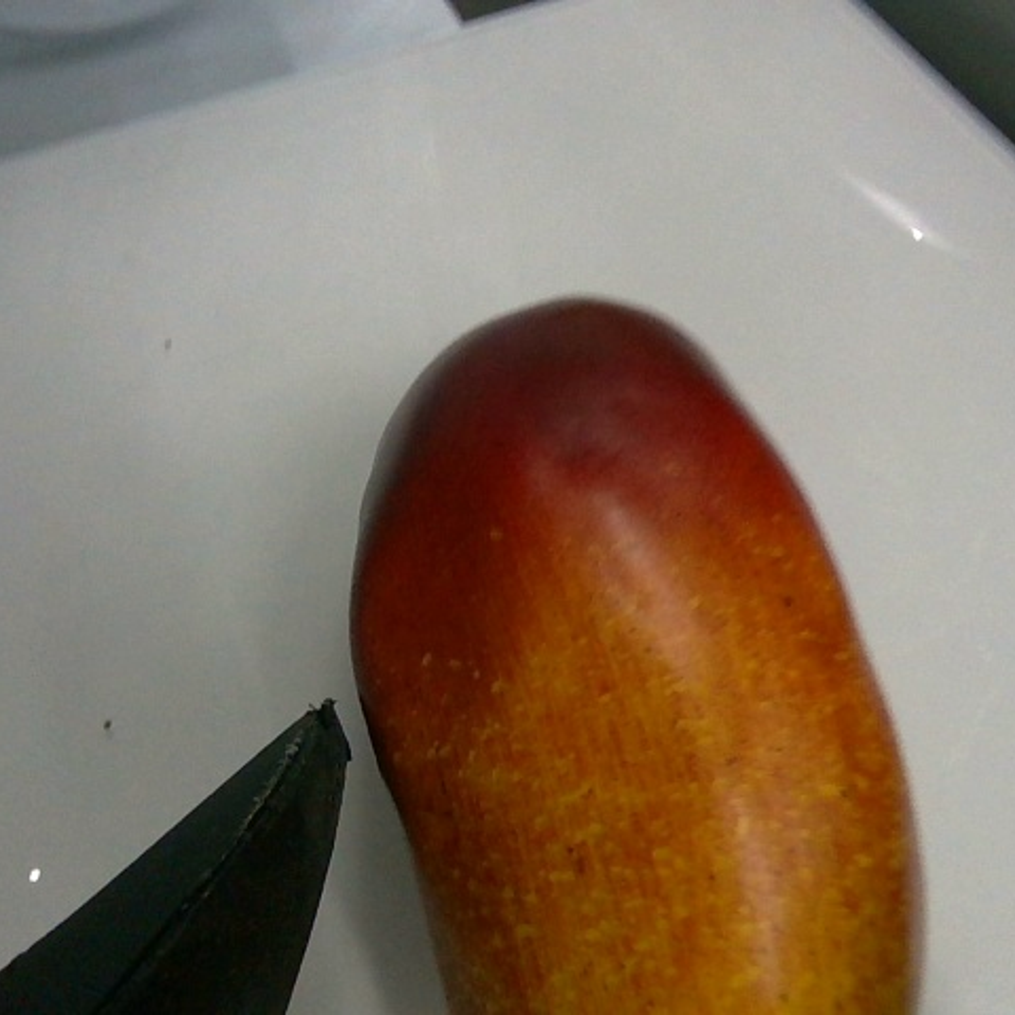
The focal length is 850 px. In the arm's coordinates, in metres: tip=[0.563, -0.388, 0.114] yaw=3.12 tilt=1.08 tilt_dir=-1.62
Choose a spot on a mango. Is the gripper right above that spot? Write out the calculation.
Mango: at (633, 700)
Going straight down, the gripper lands at: (681, 717)
Gap right in the image: about -0.008 m
Gap up in the image: about -0.005 m
Image right, in the arm's axes = (cos(yaw), sin(yaw)) = (cos(3.12), sin(3.12)) = (-1.000, 0.022)
Image up, in the arm's axes = (-sin(yaw), cos(yaw)) = (-0.022, -1.000)
Move = gap right * image right + gap up * image up = -0.008 * (-1.000, 0.022) + (-0.005) * (-0.022, -1.000) = (0.008, 0.005) m
New position = tip + move = (0.563, -0.388) + (0.008, 0.005) = (0.571, -0.383) m
Distance to move = sqrt(0.008^2 + 0.005^2) = 0.009 m
Lined up (within 0.02 m)? 0.009 < 0.02, so yes
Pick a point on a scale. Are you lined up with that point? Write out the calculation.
Scale: at (144, 404)
Going straight down, the gripper lands at: (681, 717)
Gap right in the image: about -0.098 m
Gap up in the image: about 0.076 m
Image right, in the arm's axes = (cos(yaw), sin(yaw)) = (cos(3.12), sin(3.12)) = (-1.000, 0.022)
Image up, in the arm's axes = (-sin(yaw), cos(yaw)) = (-0.022, -1.000)
Move = gap right * image right + gap up * image up = -0.098 * (-1.000, 0.022) + 0.076 * (-0.022, -1.000) = (0.096, -0.078) m
New position = tip + move = (0.563, -0.388) + (0.096, -0.078) = (0.659, -0.466) m
Distance to move = sqrt(0.096^2 + (-0.078)^2) = 0.124 m
Lined up (within 0.02 m)? 0.124 >= 0.02, so no
